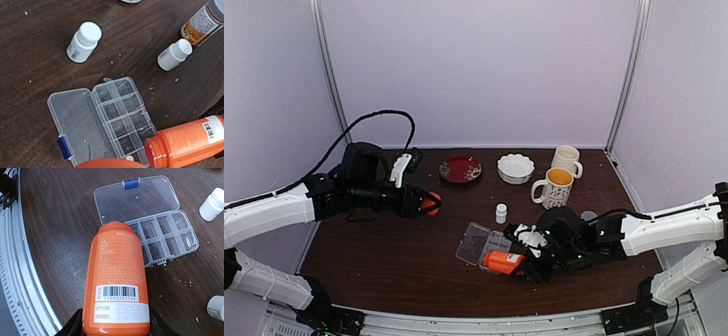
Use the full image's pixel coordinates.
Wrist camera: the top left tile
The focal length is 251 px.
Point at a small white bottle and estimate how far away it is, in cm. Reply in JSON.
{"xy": [85, 42], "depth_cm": 32.1}
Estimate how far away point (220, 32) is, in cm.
57.2
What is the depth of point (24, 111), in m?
0.294
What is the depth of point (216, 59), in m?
0.509
